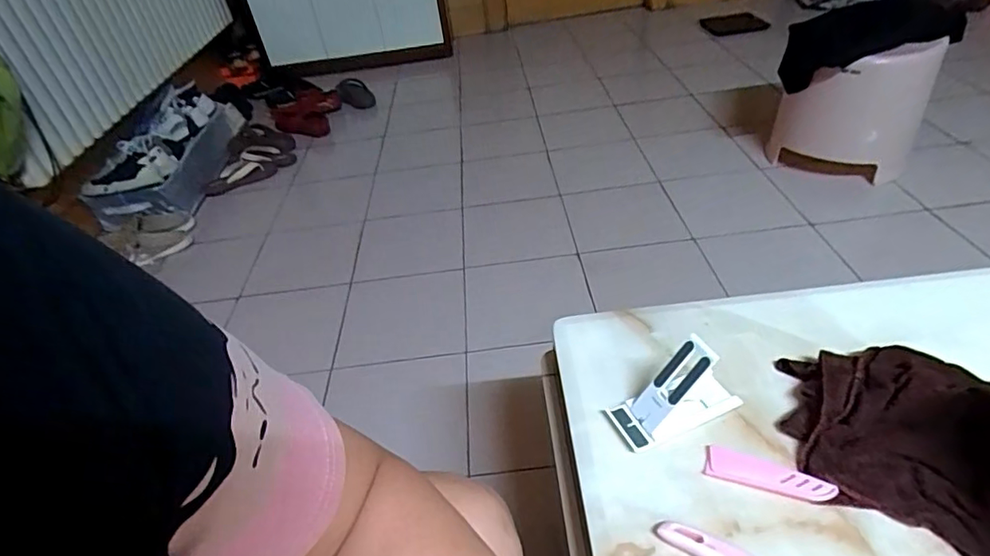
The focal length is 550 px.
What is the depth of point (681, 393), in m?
0.474
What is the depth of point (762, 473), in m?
0.455
